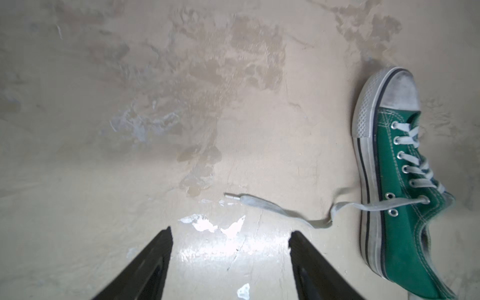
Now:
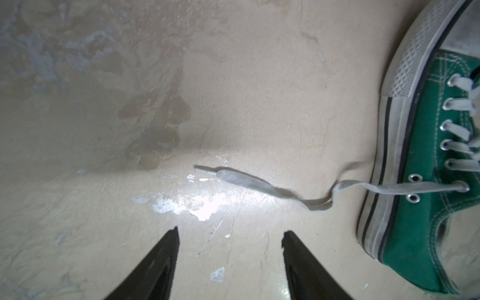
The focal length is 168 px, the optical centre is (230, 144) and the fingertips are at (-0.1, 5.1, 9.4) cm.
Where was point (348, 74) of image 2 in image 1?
[325, 125]
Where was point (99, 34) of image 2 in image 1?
[171, 114]
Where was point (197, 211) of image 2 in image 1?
[226, 229]
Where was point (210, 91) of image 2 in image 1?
[234, 142]
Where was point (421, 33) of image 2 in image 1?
[366, 97]
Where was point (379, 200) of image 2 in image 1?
[371, 219]
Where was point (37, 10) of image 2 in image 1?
[141, 105]
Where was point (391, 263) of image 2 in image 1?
[393, 276]
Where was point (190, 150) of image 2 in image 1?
[221, 182]
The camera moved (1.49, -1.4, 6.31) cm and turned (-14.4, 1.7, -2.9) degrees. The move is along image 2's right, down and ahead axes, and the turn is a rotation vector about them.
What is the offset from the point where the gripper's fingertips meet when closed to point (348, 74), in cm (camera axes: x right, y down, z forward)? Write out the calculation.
Same point in image 1: (325, 125)
Lens distortion: small
Without the rotation = (325, 125) rotated by (14.4, -1.7, 2.9) degrees = (326, 86)
Parallax in x = 326 - 348 = -22 px
Pixels from centre = 326 - 230 = 96 px
Depth = (focal length * move right - pixels from centre * move ahead) / parallax = (168 * 1.49 - 96 * 6.31) / (-22) = (250.32 - 605.76) / (-22) = -355.44 / (-22) = 16.2 cm
Right of the camera ≈ 11.4 cm
Down from the camera ≈ -6.3 cm
Offset = (right, down, depth) - fingertips = (11.4, -6.3, 16.2) - (-0.1, 5.1, 9.4) = (11.5, -11.4, 6.8) cm
Between the fingers? no
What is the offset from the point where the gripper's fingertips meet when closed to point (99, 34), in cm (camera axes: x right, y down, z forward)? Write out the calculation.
Same point in image 1: (171, 114)
Lens distortion: small
Without the rotation = (171, 114) rotated by (14.4, -1.7, 2.9) degrees = (163, 63)
Parallax in x = 163 - 99 = 64 px
Pixels from centre = 163 - 230 = -67 px
Depth = (focal length * move right - pixels from centre * move ahead) / parallax = (168 * 1.49 - (-67) * 6.31) / 64 = (250.32 - (-422.77)) / 64 = 673.09 / 64 = 10.5 cm
Right of the camera ≈ -8.2 cm
Down from the camera ≈ -6.4 cm
Offset = (right, down, depth) - fingertips = (-8.2, -6.4, 10.5) - (-0.1, 5.1, 9.4) = (-8.1, -11.5, 1.1) cm
Between the fingers? no
